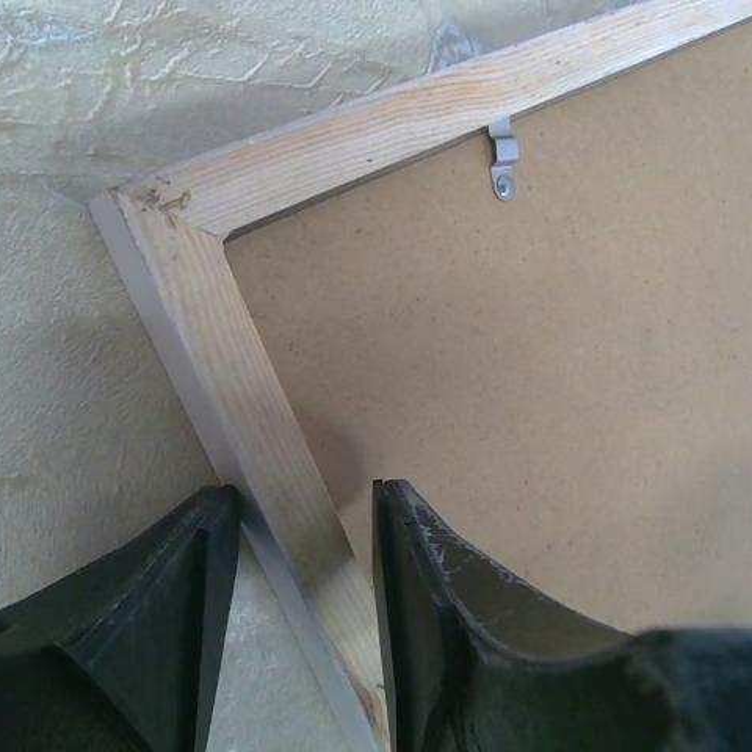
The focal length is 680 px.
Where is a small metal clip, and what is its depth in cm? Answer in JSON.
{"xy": [502, 129], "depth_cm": 17.2}
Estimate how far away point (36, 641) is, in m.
0.064
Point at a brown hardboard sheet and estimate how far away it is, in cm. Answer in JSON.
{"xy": [658, 359], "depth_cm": 21.2}
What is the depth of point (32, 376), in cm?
13.3
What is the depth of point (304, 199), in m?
0.143
